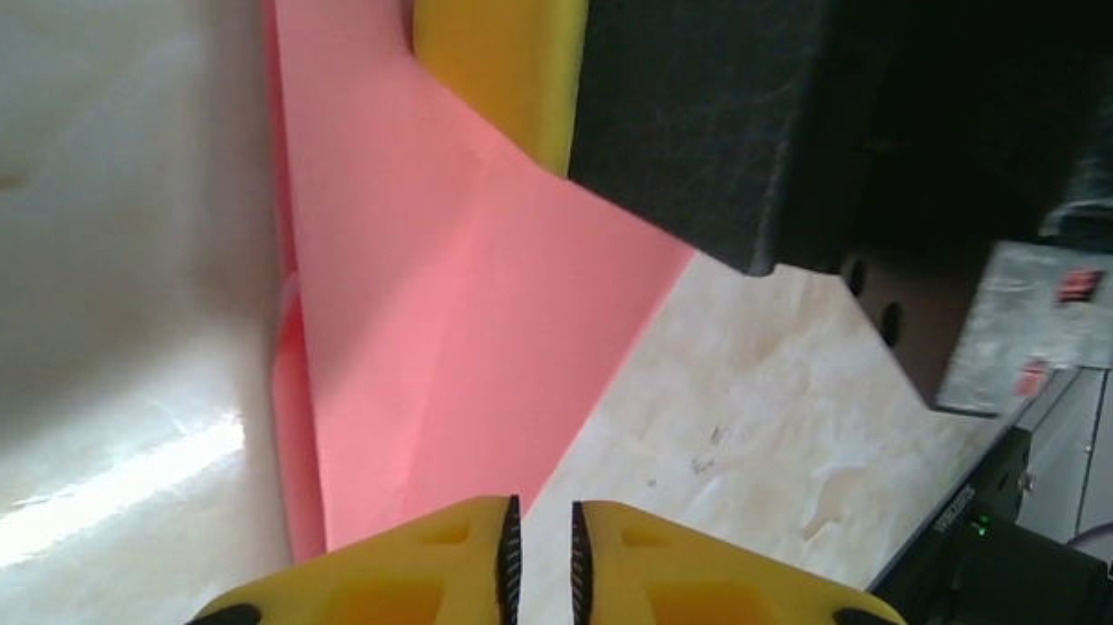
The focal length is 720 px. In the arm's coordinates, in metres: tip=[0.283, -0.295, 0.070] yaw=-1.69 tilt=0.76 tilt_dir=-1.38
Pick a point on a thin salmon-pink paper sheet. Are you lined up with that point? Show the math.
Thin salmon-pink paper sheet: at (470, 299)
Spot straight below the gripper: (346, 400)
Gap right in the image: about 0.027 m
Gap up in the image: about 0.014 m
Image right, in the arm's axes = (cos(yaw), sin(yaw)) = (cos(-1.69), sin(-1.69)) = (-0.119, -0.993)
Image up, in the arm's axes = (-sin(yaw), cos(yaw)) = (0.993, -0.119)
Move = gap right * image right + gap up * image up = 0.027 * (-0.119, -0.993) + 0.014 * (0.993, -0.119) = (0.011, -0.028) m
New position = tip + move = (0.283, -0.295) + (0.011, -0.028) = (0.294, -0.323) m
Length of the move = sqrt(0.011^2 + (-0.028)^2) = 0.030 m
Lined up (within 0.02 m)? 0.030 >= 0.02, so no
